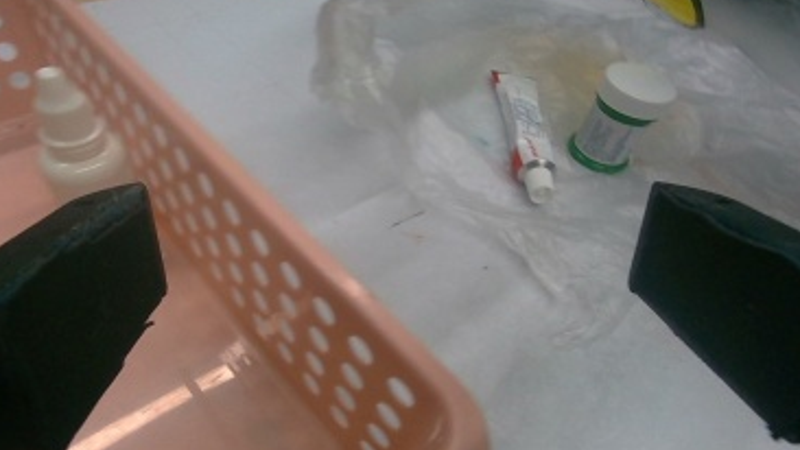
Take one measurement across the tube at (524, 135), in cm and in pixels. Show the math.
Physical span ≈ 2.3 cm
Endpoints: (509, 139), (545, 131)
Span in pixels = √((545 − 509)² + (139 − 131)²) = 37 px
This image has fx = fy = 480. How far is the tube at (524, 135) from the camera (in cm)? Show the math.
Depth = focal length × physical span / span in pixels = 480 × 2.3 / 37 = 29.8 cm
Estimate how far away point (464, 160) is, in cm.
28.3
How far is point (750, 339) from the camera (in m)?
0.06
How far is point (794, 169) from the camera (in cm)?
32.2
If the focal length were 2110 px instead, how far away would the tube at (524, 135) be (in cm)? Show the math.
Depth = focal length × physical span / span in pixels = 2110 × 2.3 / 37 = 131.2 cm
